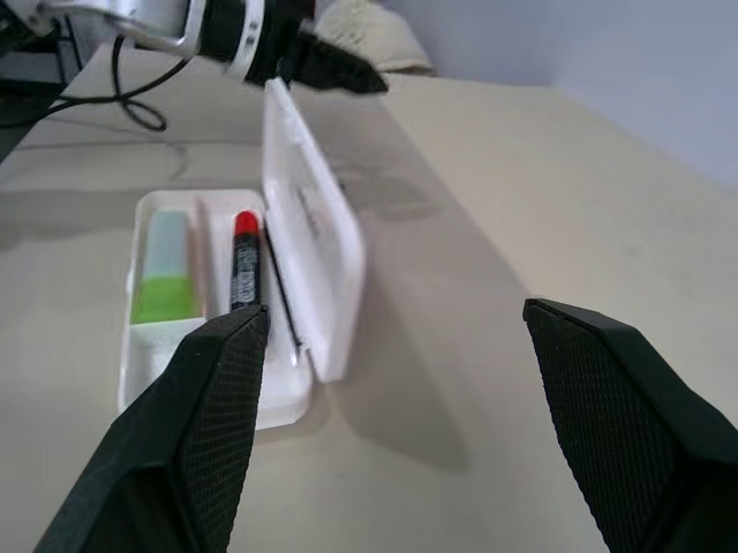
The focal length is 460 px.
- measured depth of point (336, 72): 14 inches.
- measured depth of point (185, 142): 17 inches.
- measured depth of point (564, 312): 3 inches.
